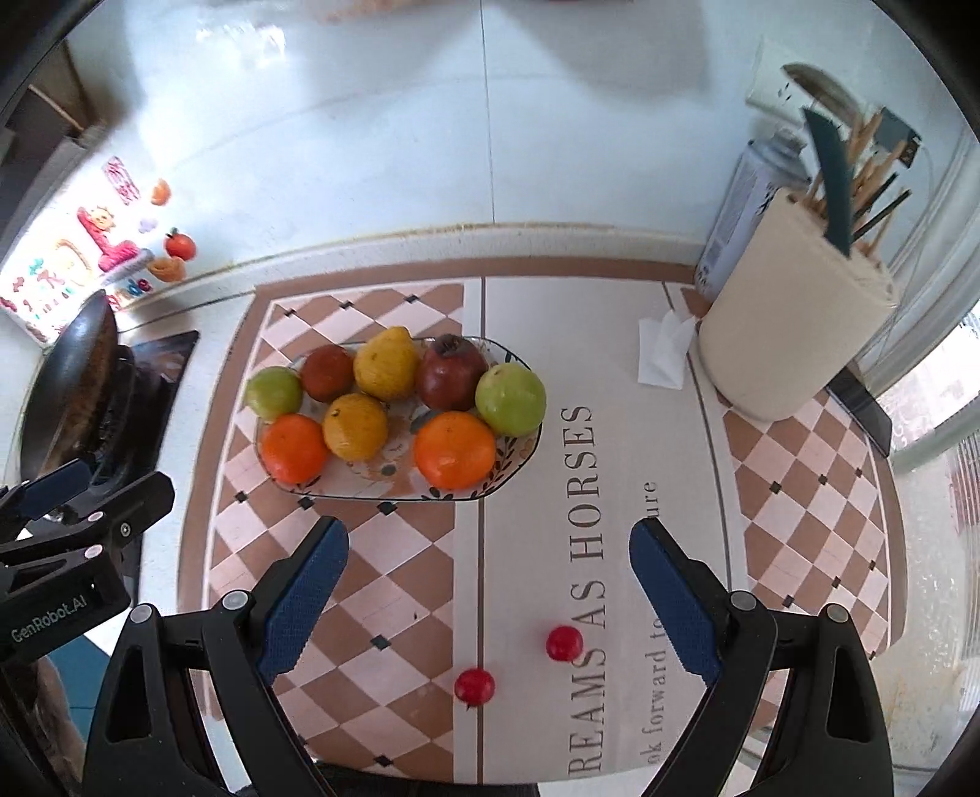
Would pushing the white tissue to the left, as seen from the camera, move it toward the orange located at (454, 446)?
yes
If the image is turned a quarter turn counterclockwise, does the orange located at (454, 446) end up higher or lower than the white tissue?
lower
